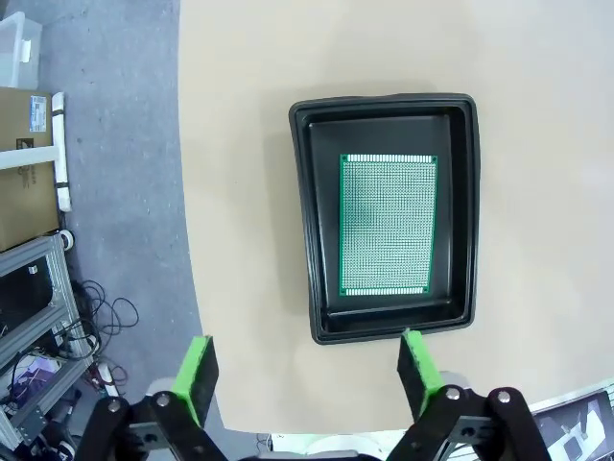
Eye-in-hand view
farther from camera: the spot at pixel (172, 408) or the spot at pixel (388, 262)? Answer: spot at pixel (388, 262)
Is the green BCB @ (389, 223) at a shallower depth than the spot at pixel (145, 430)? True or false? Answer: false
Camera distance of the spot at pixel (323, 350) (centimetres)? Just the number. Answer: 31.3
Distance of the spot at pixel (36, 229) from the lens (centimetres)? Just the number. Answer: 105.5
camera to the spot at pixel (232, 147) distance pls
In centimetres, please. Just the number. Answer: 26.7
